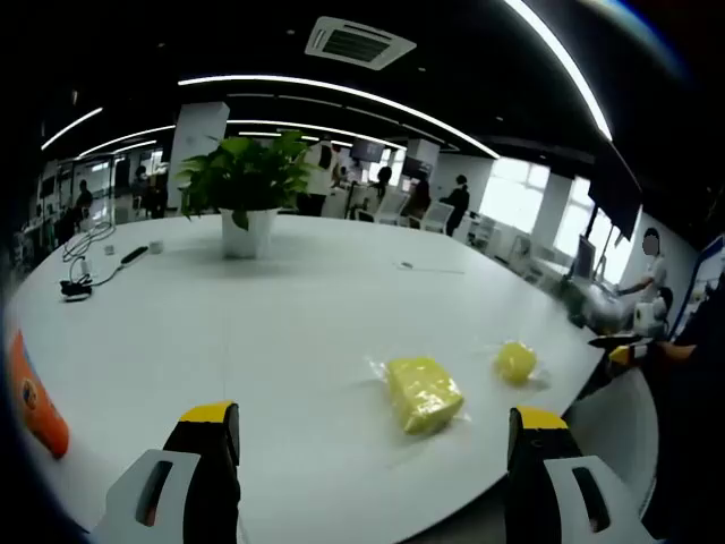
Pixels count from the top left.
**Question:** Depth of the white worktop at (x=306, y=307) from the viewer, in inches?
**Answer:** 16.4 in, roughly.

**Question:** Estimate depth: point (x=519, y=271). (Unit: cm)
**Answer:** Roughly 395.8 cm.

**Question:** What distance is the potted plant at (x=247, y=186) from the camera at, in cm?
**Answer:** About 42.9 cm.

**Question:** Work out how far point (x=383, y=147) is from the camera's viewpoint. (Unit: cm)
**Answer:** I'd estimate 311.3 cm.

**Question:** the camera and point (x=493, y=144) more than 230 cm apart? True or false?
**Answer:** true

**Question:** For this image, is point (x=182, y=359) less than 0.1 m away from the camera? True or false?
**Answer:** false

